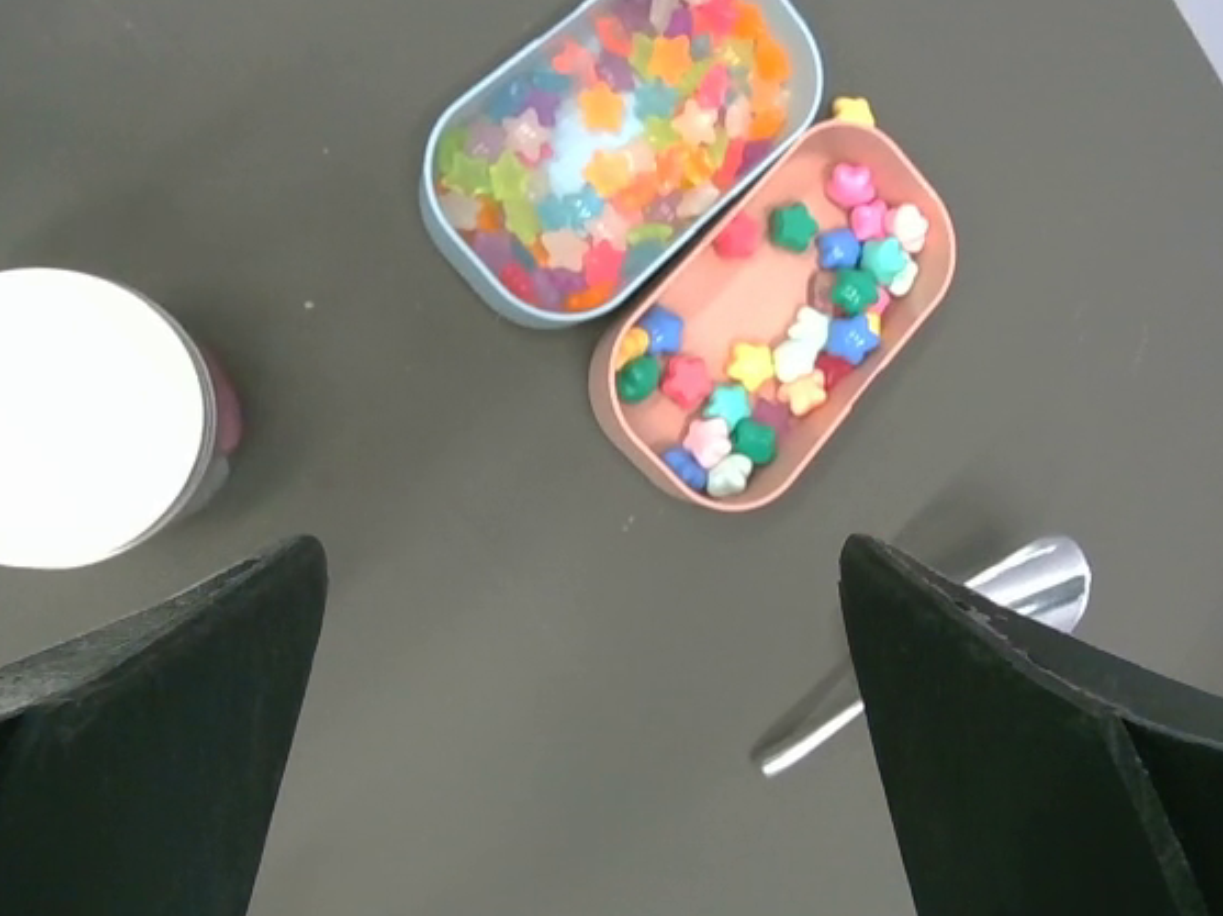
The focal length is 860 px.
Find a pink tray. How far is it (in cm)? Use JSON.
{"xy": [747, 299], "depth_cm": 41.3}
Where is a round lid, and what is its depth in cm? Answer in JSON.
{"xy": [55, 414], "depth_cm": 23.8}
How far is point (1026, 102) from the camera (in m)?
0.474
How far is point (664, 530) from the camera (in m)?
0.403
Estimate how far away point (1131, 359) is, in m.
0.494
